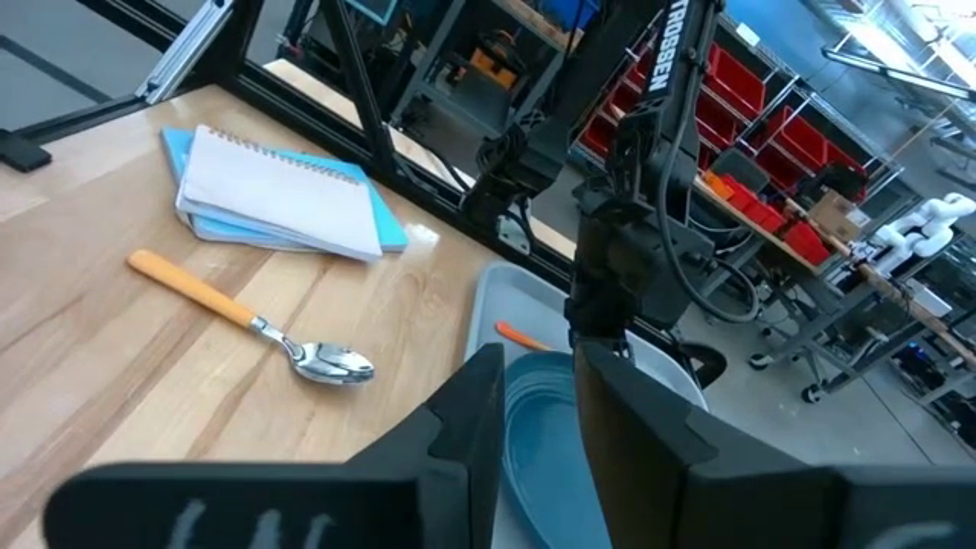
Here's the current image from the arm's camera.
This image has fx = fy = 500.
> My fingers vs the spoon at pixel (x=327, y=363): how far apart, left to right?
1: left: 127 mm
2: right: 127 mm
1
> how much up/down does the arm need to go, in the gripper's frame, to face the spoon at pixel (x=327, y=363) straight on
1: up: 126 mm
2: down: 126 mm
2
